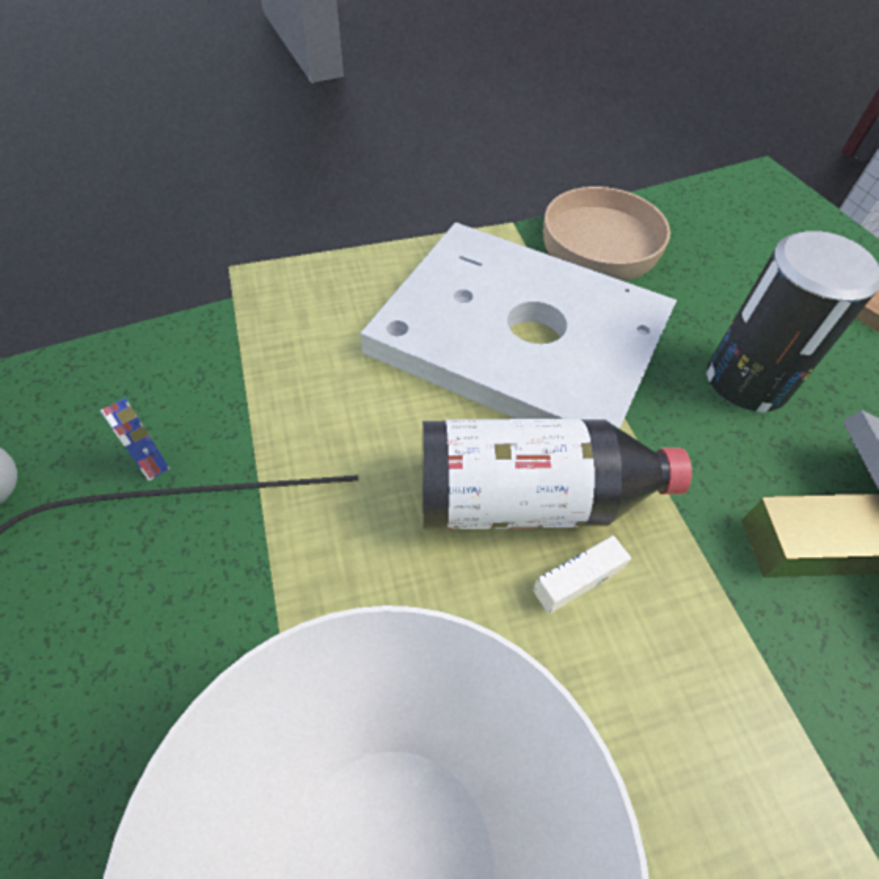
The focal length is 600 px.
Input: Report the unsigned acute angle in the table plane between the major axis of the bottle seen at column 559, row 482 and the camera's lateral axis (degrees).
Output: Approx. 2°.
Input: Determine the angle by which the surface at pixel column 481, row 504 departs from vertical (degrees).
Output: Approx. 26°.
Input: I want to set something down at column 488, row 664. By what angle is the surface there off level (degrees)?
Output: Approx. 70°.
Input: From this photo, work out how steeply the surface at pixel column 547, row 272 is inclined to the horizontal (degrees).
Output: Approx. 0°.
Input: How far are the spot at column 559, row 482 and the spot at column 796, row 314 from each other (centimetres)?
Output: Approx. 19 cm.
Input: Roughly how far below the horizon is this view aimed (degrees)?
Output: Approx. 55°.
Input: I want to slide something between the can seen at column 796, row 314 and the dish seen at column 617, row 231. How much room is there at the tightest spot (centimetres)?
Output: Approx. 11 cm.
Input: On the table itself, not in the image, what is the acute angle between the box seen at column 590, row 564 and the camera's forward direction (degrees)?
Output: Approx. 58°.
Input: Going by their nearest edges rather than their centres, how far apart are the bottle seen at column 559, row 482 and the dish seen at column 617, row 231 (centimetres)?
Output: Approx. 20 cm.
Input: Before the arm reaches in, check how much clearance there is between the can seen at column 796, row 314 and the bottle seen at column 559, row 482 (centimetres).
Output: Approx. 10 cm.
